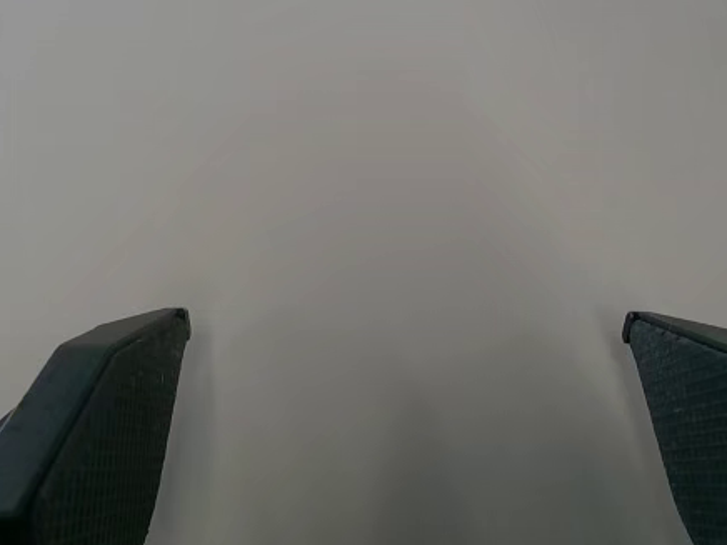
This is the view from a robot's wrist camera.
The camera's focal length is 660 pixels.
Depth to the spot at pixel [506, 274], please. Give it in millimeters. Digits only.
123
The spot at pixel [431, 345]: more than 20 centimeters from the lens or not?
nope
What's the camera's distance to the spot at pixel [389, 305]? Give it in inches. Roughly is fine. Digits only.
5
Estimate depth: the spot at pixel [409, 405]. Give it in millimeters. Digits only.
105
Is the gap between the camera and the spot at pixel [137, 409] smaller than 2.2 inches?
nope
